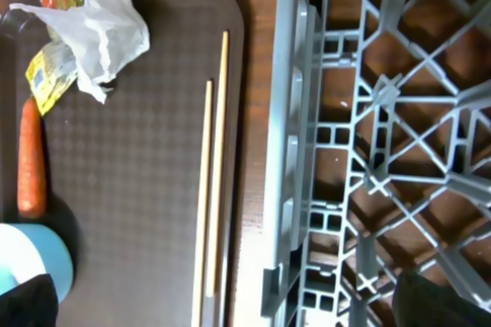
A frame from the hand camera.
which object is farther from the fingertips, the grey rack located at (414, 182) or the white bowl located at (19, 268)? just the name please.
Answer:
The white bowl
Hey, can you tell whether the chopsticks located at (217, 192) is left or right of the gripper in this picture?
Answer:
Left
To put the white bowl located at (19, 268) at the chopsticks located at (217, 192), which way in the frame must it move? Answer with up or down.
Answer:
Up
